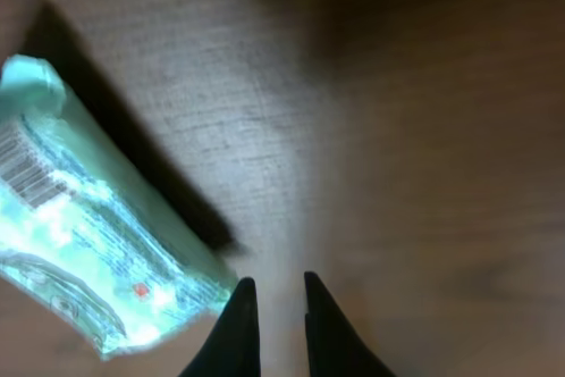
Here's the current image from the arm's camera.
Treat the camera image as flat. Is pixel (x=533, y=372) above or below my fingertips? below
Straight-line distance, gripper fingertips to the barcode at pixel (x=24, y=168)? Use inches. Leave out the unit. 3.0
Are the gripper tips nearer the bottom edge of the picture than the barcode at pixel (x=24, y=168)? yes
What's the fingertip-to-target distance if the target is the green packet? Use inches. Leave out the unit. 2.8
